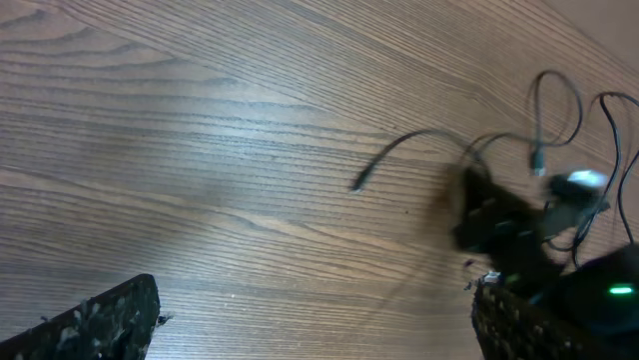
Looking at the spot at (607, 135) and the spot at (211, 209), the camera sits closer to the spot at (211, 209).
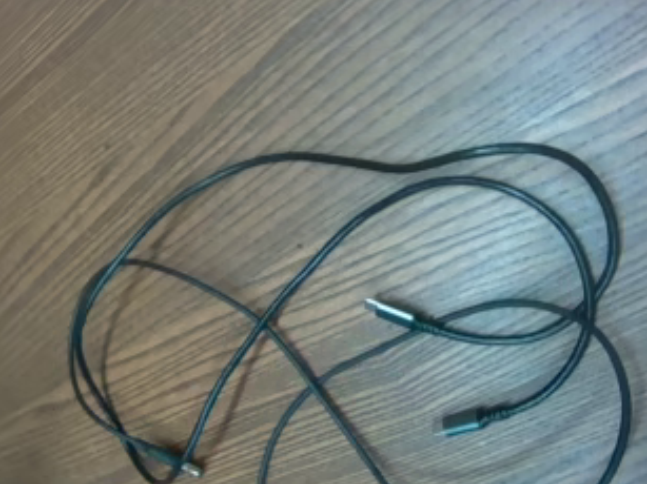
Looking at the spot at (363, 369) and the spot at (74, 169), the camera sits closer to the spot at (363, 369).
